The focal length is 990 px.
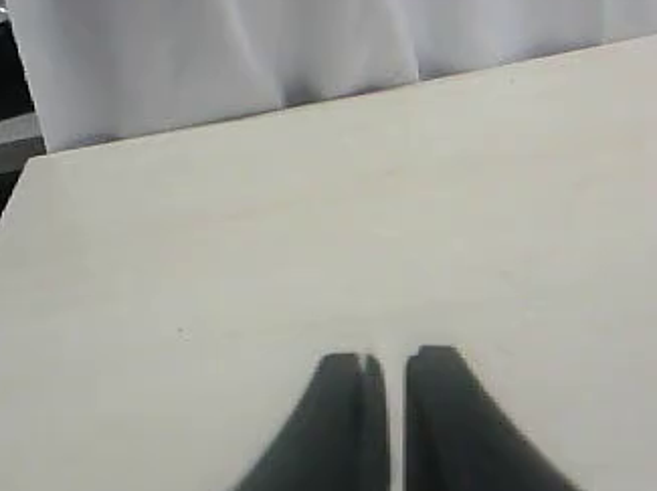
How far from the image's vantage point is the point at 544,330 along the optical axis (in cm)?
43.1

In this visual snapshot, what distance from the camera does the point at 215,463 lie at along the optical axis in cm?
40.6

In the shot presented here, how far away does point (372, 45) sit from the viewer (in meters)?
0.650

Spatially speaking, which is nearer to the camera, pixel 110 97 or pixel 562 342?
pixel 562 342

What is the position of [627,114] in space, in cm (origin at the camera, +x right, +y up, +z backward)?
(17.8, 7.8, -58.0)

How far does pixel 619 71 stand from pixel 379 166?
6.92 inches

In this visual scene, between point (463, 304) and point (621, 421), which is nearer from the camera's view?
point (621, 421)

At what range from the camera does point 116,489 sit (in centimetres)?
40.6

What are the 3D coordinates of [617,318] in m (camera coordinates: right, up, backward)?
(0.126, -0.032, -0.429)

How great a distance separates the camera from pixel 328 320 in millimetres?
470

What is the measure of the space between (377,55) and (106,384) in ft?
0.986

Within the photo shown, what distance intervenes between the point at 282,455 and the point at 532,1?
23.86 inches

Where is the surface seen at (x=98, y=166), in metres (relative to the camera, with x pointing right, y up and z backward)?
(-0.151, 0.052, -0.661)

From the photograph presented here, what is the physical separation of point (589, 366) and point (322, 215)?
0.637ft

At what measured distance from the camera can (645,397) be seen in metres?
0.387

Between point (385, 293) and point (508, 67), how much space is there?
0.841 ft

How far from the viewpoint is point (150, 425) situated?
0.433m

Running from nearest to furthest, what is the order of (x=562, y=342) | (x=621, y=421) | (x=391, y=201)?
(x=621, y=421) → (x=562, y=342) → (x=391, y=201)

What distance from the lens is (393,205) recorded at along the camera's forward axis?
545mm

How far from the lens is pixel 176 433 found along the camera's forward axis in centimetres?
42.6

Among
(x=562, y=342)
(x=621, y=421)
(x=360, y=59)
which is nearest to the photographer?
(x=621, y=421)

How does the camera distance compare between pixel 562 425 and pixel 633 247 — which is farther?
pixel 633 247

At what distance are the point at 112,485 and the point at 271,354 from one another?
0.090 metres
